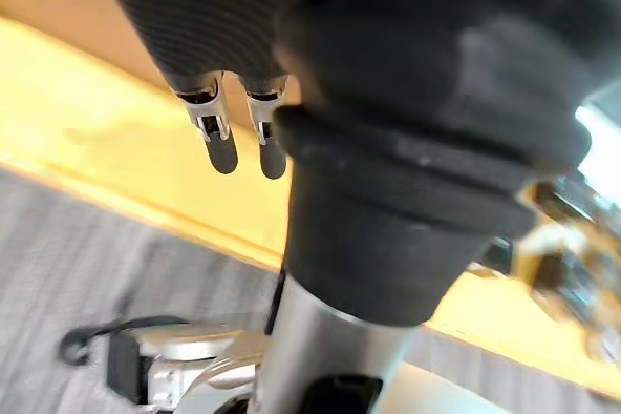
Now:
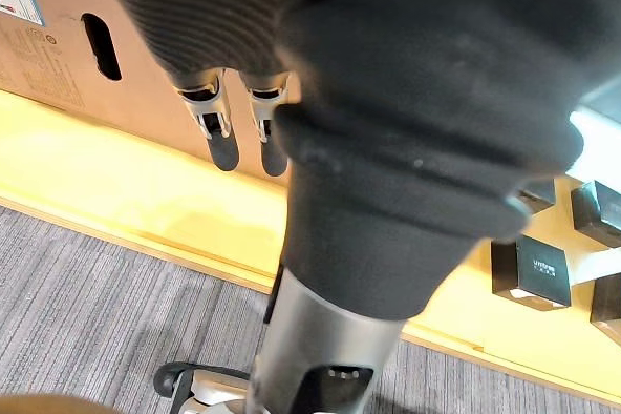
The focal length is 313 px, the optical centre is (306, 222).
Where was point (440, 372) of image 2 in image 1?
hidden
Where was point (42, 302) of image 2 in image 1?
out of view
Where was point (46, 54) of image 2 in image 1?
out of view
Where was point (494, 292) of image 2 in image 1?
hidden
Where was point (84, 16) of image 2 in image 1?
out of view
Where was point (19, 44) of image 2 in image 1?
out of view
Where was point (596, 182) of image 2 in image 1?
hidden
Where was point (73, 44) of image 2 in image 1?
out of view
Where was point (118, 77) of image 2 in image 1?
out of view
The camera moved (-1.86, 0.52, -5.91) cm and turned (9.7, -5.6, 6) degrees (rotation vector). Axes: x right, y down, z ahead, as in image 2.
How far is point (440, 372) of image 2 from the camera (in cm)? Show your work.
Match in image 1: hidden, so can't triangulate
Depth by eye ≈ 63.0 cm
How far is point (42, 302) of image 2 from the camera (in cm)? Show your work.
Match in image 1: out of view, so can't triangulate
Depth by eye ≈ 47.9 cm
